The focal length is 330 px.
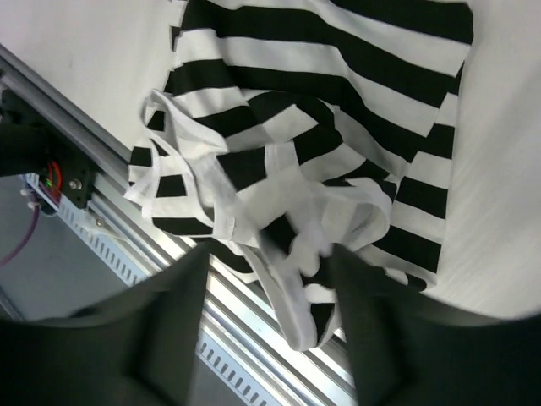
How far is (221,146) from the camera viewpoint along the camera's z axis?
0.25 m

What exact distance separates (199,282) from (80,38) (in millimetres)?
367

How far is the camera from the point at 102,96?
0.36m

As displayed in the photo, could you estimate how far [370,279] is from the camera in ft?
0.32

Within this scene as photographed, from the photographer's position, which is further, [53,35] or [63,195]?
[63,195]

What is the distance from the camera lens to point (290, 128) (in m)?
0.21

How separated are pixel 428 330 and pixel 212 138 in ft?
0.71

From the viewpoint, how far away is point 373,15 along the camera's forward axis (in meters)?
0.20

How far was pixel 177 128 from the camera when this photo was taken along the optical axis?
10.67 inches

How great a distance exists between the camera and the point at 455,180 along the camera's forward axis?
0.21 m

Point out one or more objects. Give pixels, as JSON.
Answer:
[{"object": "metal rail", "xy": [169, 255]}]

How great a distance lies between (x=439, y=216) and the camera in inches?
8.75

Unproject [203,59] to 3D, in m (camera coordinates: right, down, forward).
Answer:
(-0.048, -0.100, 0.224)

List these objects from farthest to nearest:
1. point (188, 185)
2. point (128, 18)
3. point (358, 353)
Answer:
point (128, 18), point (188, 185), point (358, 353)

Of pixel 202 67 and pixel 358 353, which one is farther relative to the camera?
pixel 202 67

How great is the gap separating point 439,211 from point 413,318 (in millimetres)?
177

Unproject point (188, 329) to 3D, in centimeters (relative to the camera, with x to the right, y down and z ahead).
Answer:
(-2.7, 3.9, 10.5)

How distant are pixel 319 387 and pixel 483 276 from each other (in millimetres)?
181
